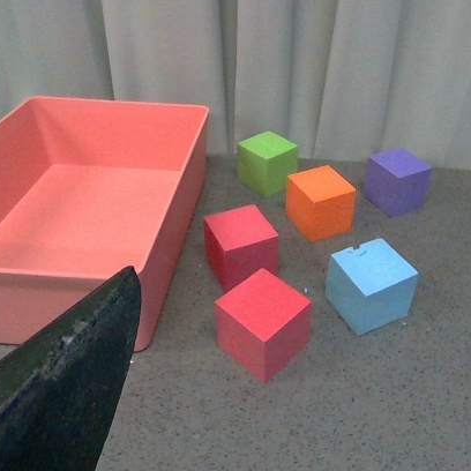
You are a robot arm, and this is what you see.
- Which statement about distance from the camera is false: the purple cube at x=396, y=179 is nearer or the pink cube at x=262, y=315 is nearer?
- The purple cube is nearer.
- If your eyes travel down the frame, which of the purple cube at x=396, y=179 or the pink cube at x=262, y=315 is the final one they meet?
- The pink cube.
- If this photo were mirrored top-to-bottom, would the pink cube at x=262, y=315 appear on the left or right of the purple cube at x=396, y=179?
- Left.
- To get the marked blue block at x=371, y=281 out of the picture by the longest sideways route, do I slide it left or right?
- Left.
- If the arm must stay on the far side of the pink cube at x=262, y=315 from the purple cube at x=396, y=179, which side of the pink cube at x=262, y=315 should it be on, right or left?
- Left.
